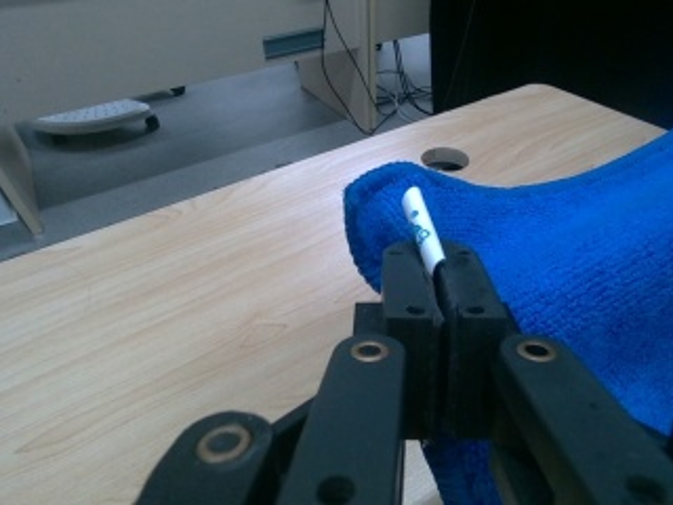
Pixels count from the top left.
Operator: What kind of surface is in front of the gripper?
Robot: A light wood-grain tabletop
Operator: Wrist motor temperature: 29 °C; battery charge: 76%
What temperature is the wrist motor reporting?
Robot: 29 °C
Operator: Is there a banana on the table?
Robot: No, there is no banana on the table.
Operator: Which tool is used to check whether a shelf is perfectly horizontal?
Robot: A spirit level
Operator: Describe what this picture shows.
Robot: A black robotic gripper is over a light wood-grain table with a bright blue cloth on it, and a small white piece with blue-green markings is at the gripper's tips.
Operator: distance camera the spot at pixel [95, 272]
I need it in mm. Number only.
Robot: 365
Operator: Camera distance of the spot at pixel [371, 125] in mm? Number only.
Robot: 1785
